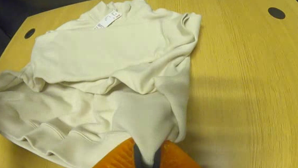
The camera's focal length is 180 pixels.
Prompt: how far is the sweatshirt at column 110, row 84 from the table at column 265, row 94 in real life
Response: ~29.5cm.

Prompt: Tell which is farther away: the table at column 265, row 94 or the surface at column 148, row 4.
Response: The surface at column 148, row 4.

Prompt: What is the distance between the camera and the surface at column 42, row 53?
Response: ~38.1cm.

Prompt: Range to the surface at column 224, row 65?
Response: ~31.8cm.

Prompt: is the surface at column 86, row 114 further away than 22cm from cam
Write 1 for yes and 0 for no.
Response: 1

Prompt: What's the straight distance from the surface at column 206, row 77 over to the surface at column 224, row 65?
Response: ~5.1cm.

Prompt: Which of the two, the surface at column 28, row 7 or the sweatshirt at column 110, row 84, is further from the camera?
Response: The surface at column 28, row 7.

